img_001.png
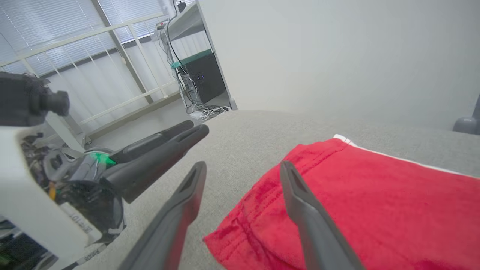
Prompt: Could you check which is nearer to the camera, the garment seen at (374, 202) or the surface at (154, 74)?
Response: That would be the garment seen at (374, 202).

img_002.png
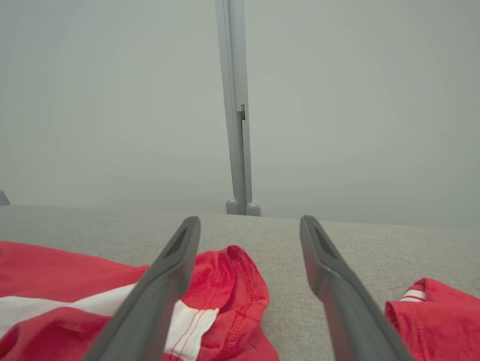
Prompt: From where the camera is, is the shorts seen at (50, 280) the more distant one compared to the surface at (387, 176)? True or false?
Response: false

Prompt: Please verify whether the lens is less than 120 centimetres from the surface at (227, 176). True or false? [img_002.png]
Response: true

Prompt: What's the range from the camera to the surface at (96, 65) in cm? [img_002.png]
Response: The camera is 68.0 centimetres from the surface at (96, 65).

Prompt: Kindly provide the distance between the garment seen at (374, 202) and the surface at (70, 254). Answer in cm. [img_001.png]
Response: Just about 19.6 centimetres.

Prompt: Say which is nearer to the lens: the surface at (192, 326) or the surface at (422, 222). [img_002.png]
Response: Closer: the surface at (192, 326)

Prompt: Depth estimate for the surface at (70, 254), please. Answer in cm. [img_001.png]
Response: That's 10.5 centimetres.

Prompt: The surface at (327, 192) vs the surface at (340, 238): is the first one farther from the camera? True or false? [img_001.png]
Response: true

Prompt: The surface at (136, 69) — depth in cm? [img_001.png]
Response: Depth: 269.7 centimetres.

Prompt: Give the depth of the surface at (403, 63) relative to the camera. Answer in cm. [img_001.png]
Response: Roughly 45.0 centimetres.

